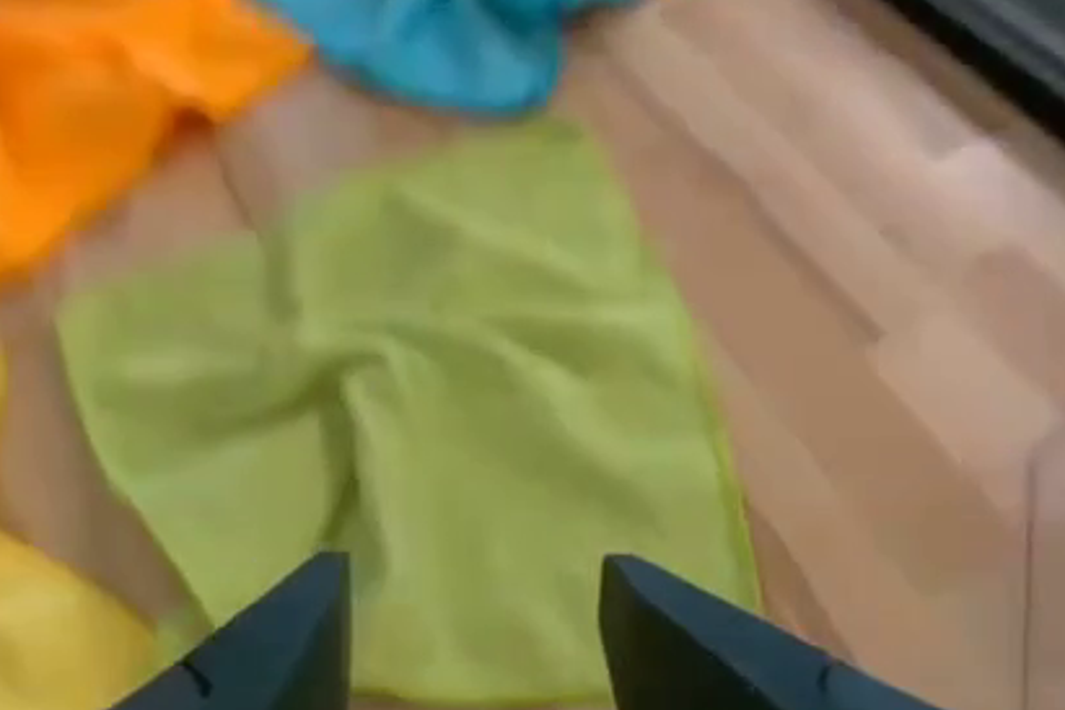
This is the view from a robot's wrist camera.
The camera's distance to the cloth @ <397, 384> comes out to 37.2 cm.
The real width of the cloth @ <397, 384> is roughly 23.5 cm.
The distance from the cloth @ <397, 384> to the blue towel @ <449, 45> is 21.7 cm.
